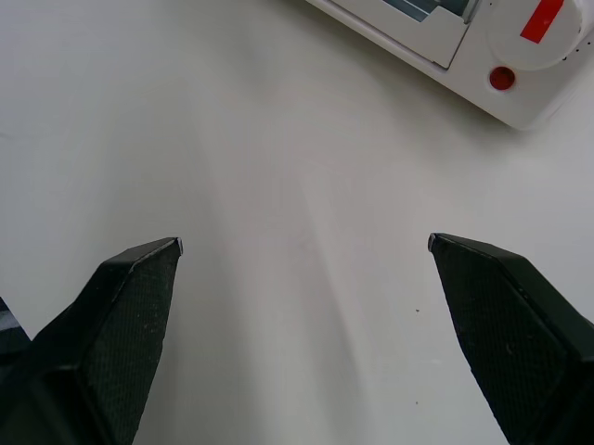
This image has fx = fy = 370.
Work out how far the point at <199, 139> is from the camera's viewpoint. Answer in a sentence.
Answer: From where the picture was taken, the point at <199, 139> is about 22.2 centimetres away.
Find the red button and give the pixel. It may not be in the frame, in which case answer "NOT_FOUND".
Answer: <502, 78>
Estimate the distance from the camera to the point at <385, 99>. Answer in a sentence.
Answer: From the lens, the point at <385, 99> is about 23.0 centimetres away.
